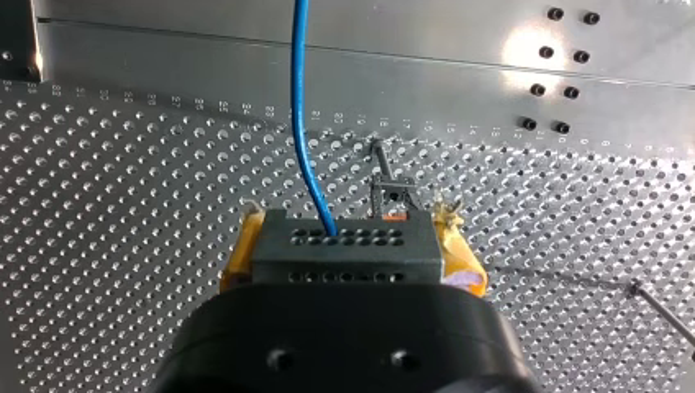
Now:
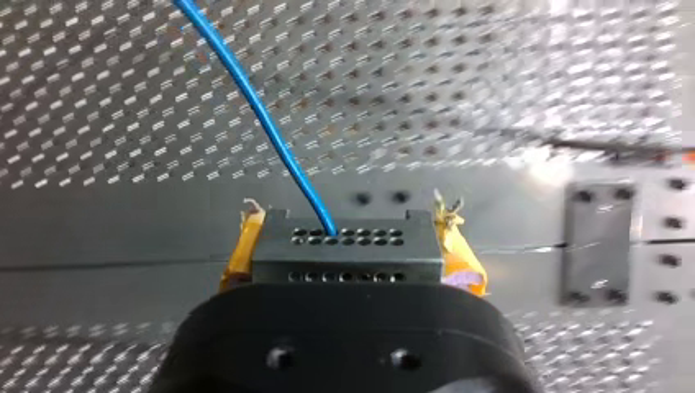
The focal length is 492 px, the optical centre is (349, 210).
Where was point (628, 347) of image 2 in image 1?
out of view
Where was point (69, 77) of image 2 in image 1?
out of view
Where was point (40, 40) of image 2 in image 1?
out of view
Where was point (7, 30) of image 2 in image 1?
out of view
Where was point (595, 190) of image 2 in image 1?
out of view
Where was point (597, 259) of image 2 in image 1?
out of view
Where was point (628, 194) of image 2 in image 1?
out of view
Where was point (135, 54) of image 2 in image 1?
out of view
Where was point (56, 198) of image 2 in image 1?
out of view
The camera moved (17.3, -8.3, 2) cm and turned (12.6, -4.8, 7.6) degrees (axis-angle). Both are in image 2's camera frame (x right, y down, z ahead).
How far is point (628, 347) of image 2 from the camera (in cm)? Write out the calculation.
Same point in image 1: out of view, so can't triangulate
Estimated depth ≈ 42.2 cm
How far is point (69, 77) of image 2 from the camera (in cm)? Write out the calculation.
Same point in image 1: out of view, so can't triangulate
Estimated depth ≈ 40.6 cm
